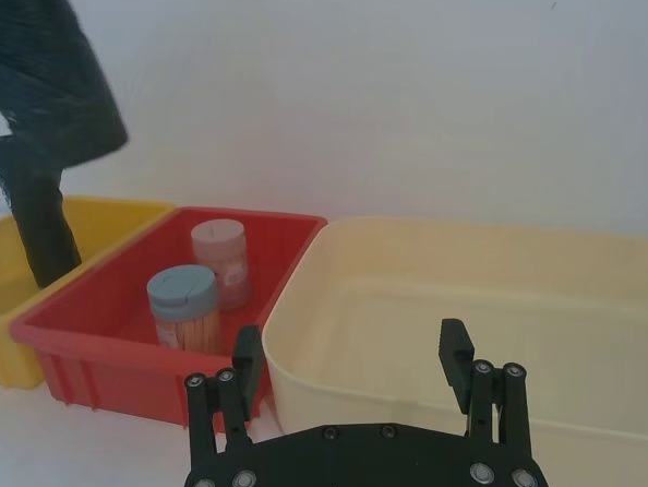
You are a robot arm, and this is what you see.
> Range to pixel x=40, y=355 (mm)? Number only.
302
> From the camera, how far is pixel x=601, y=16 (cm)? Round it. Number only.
39
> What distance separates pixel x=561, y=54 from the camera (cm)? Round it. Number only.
41
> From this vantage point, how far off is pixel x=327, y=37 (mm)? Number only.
446
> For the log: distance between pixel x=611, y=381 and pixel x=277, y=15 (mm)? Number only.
462
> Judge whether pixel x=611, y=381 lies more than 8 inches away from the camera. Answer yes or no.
yes
